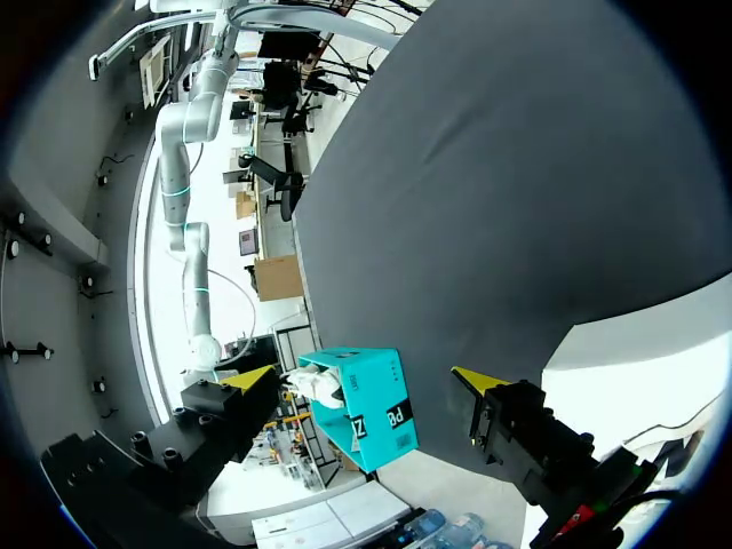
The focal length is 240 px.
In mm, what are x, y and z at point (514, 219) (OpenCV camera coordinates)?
(207, -84, 278)

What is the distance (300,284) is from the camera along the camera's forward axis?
2.613 metres

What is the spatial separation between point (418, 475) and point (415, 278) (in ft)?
7.776

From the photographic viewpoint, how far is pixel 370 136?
20.92 inches

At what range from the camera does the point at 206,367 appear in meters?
0.533

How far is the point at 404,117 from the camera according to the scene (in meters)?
0.420

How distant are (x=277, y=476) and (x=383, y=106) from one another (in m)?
4.100

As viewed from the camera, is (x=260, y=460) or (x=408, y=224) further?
(x=260, y=460)

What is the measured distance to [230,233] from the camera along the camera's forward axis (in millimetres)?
3072

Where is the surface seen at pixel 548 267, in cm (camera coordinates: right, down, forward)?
(23.7, -1.7, 24.3)

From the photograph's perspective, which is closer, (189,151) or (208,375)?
(208,375)

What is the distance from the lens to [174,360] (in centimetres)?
232.2

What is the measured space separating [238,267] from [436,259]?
10.545 ft

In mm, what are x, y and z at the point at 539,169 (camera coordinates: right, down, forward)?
(228, -143, 227)

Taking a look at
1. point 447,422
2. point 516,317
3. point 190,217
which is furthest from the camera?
point 190,217

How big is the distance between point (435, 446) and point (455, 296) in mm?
375

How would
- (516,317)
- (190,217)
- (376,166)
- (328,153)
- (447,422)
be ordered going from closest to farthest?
(516,317)
(447,422)
(376,166)
(328,153)
(190,217)

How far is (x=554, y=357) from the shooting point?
15.6 centimetres

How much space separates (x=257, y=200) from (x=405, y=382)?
3.035 meters

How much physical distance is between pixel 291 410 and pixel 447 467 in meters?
1.927

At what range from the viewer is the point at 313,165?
2998 mm

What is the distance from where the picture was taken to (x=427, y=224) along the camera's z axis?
0.427 meters
